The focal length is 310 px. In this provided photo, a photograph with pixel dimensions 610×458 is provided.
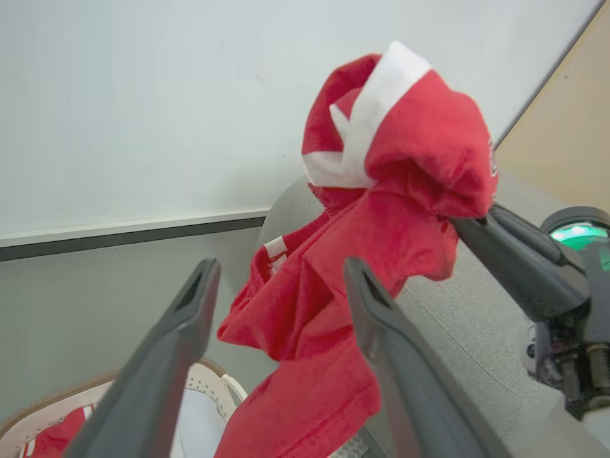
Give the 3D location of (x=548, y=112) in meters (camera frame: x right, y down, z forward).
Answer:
(1.053, -0.504, 1.428)

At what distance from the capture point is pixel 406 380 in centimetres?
6.6

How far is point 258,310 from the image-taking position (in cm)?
16.1

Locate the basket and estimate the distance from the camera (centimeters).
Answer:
(27, 422), 31.2 centimeters

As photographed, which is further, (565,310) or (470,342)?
(470,342)

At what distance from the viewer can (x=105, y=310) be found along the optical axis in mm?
595

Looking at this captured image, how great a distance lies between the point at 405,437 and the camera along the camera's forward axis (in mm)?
62

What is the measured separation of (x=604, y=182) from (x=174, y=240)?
5.451ft

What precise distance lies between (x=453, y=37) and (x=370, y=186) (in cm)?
103.8

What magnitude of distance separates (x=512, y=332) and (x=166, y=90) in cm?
70.3

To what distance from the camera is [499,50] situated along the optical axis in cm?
111.3

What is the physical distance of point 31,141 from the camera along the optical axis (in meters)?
0.492

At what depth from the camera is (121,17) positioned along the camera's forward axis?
468mm

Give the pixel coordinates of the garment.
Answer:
[408,159]

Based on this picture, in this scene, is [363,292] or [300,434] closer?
[363,292]

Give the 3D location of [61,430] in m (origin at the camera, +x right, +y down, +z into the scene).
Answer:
(-0.305, 0.254, 0.340)

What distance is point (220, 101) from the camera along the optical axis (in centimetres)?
65.9

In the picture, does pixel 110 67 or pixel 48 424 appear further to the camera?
pixel 110 67

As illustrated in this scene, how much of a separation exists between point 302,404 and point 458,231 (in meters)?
0.119
